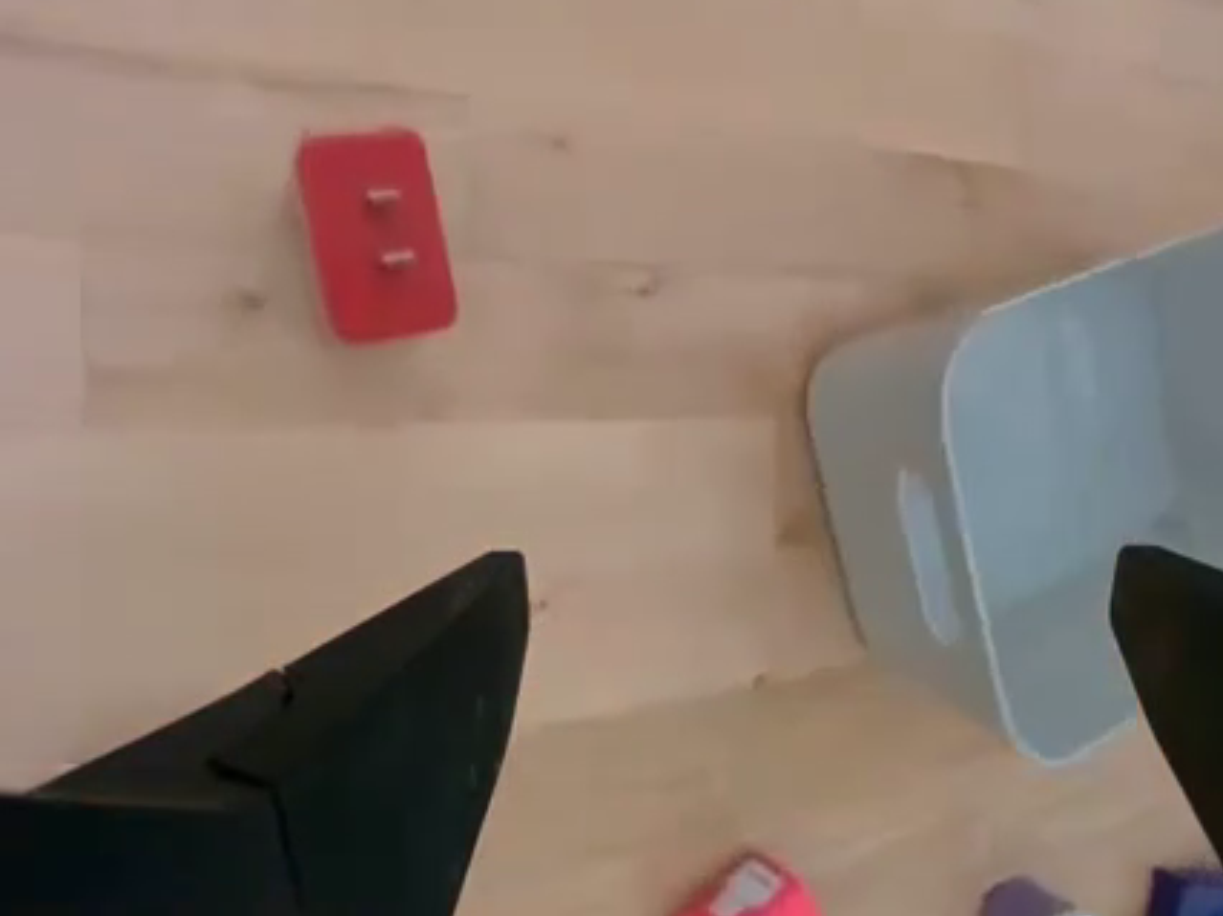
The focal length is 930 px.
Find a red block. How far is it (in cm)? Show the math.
Location: (374, 236)
Edges: (358, 133), (394, 336)
Span in pixels = sqrt((394 - 358)**2 + (336 - 133)**2) = 206 px
Physical span ~ 4.3 cm
Distance = focal length * physical span / span in pixels = 930 * 4.3 / 206 = 19.4 cm
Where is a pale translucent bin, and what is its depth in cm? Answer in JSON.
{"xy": [1126, 480], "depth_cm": 40.2}
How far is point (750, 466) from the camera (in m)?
0.316
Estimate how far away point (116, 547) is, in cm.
23.1
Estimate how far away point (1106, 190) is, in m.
0.392
